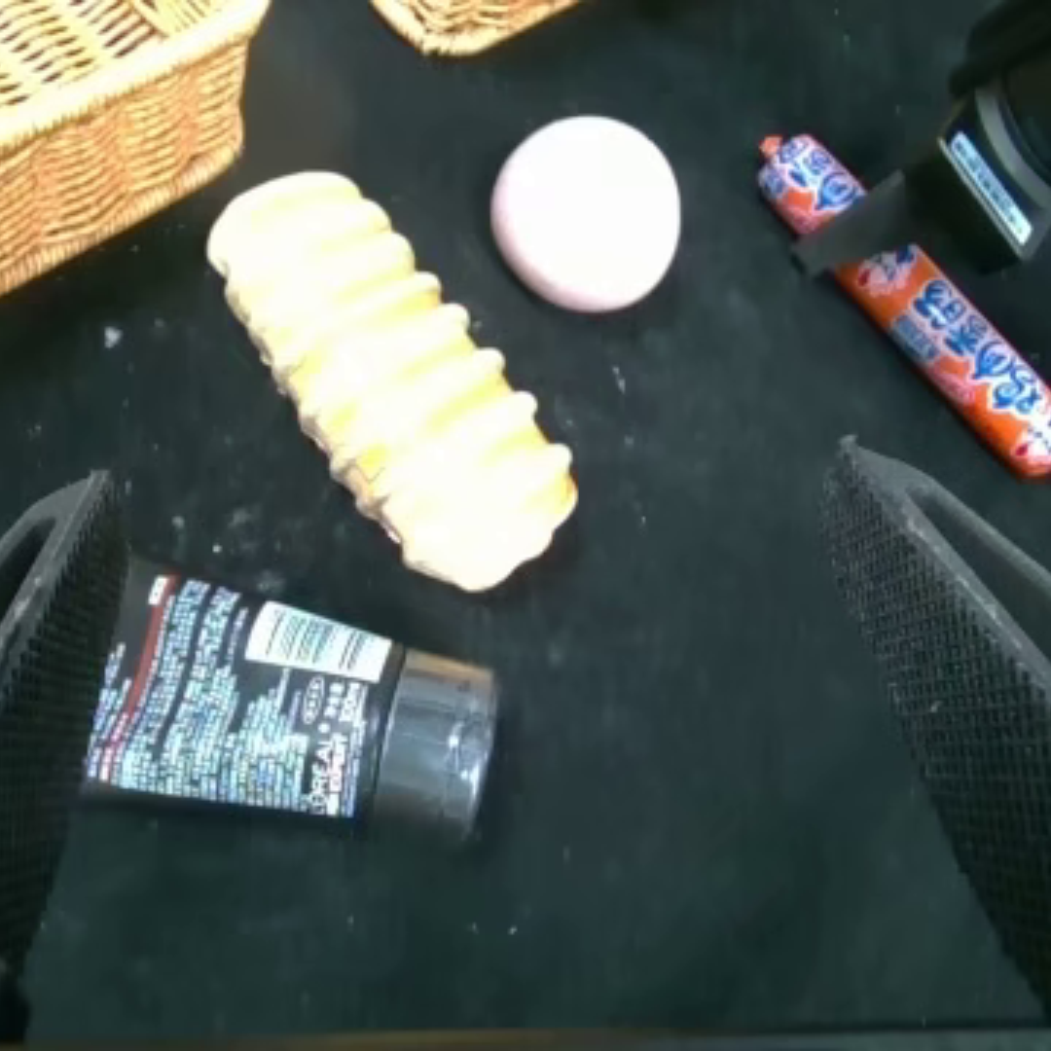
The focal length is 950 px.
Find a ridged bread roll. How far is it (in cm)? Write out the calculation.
Location: (418, 418)
Edges: (242, 193), (529, 558)
Apparent size = √((529 - 242)² + (558 - 193)²) = 464 px
True size ≈ 14.5 cm
Distance from the camera = focal length · true size / apparent size = 950 · 14.5 / 464 = 29.7 cm
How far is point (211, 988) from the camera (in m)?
0.243
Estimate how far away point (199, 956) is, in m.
0.245
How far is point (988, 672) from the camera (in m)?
0.090
